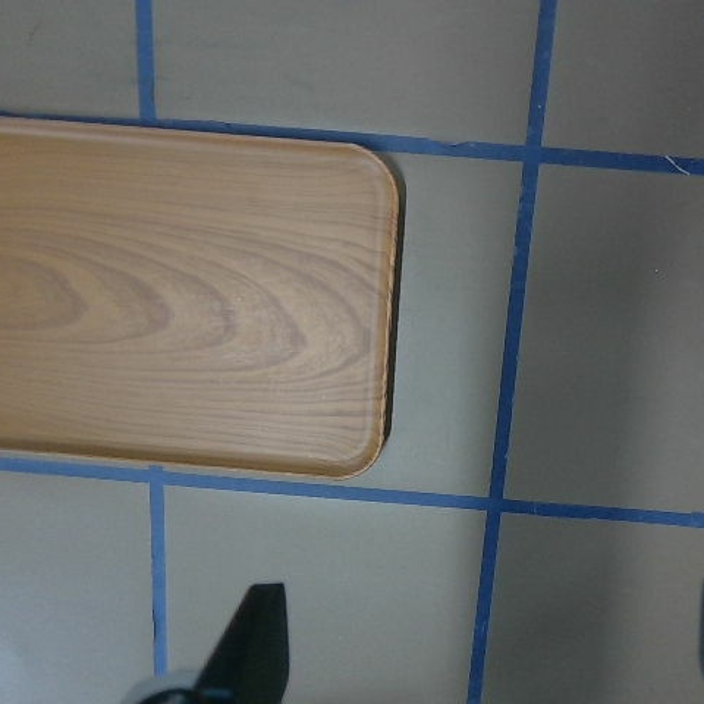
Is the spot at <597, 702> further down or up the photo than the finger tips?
The spot at <597, 702> is further down in the photo.

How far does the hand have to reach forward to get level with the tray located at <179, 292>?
About 30.2cm, forward only.

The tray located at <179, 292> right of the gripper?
no

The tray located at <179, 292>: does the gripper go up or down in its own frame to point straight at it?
Shift up.

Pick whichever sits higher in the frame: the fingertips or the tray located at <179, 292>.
The tray located at <179, 292> is higher in the frame.

